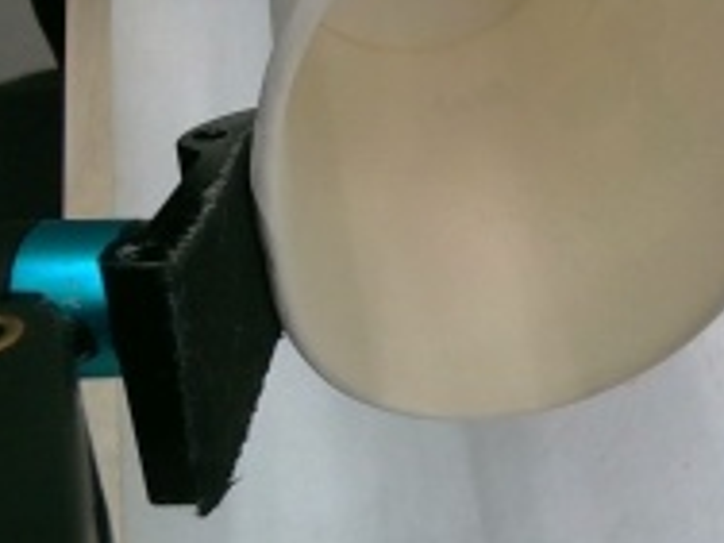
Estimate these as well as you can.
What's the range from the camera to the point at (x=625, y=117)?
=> 0.118 meters
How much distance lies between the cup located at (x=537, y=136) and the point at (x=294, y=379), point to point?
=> 0.100 meters
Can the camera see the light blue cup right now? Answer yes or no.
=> no
